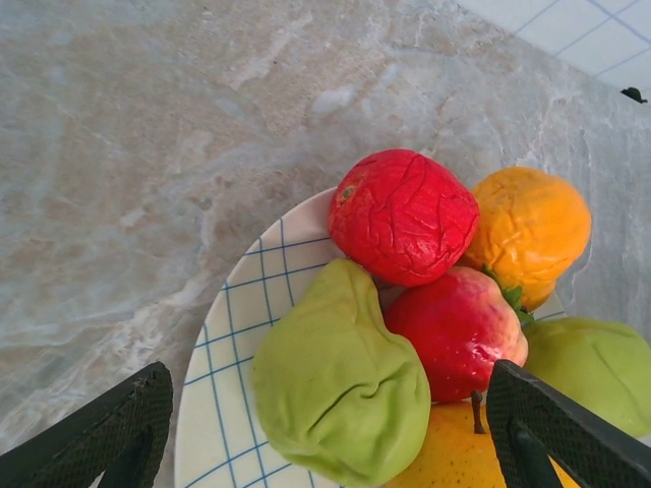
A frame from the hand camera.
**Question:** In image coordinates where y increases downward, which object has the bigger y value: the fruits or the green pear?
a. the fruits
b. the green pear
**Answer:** b.

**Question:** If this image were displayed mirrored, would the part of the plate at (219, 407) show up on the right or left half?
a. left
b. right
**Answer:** b.

